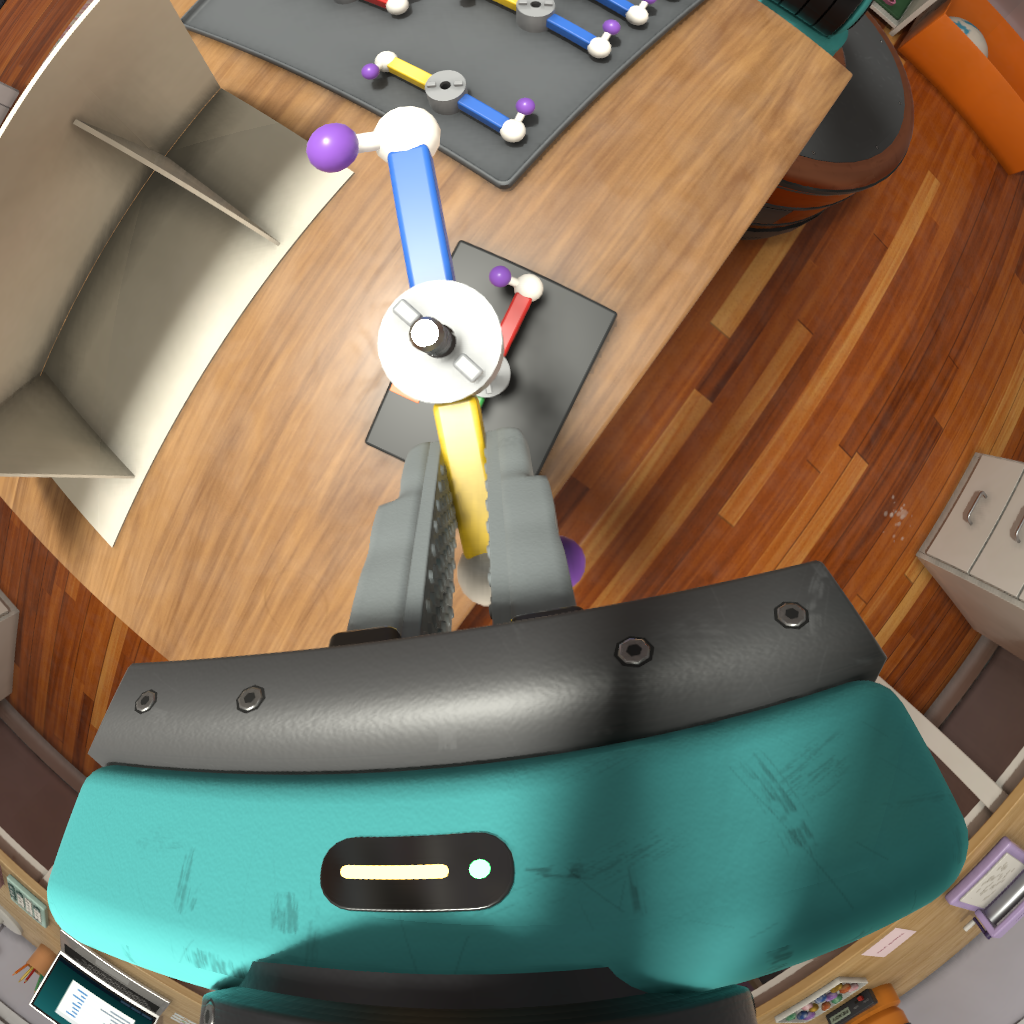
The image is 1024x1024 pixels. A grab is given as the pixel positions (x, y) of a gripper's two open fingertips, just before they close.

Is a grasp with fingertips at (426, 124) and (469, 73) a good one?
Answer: Yes

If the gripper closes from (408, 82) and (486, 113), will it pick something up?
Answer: No

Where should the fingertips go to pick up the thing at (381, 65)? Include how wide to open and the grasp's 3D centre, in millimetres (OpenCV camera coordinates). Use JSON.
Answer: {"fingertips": [[431, 122], [467, 75]], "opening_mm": 54, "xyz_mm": [-50, -332, 330]}

